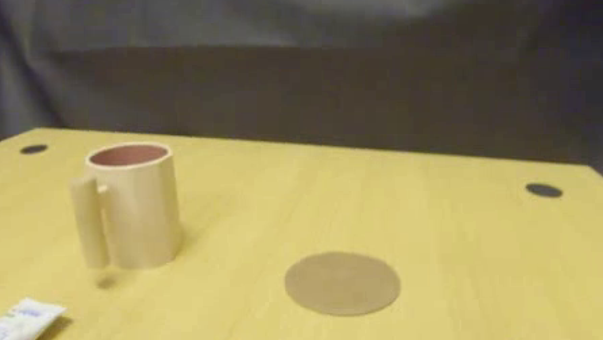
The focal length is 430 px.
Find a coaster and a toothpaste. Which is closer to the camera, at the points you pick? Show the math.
Coaster: pixel (340, 283), depth ≈ 34.0 cm
Toothpaste: pixel (22, 320), depth ≈ 22.2 cm
Depths: 22.2 < 34.0
Closer to the camera: toothpaste
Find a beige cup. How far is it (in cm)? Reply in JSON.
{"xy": [123, 188], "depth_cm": 30.7}
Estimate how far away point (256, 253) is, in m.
0.381
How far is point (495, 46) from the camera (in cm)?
61.8
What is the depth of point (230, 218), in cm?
45.3
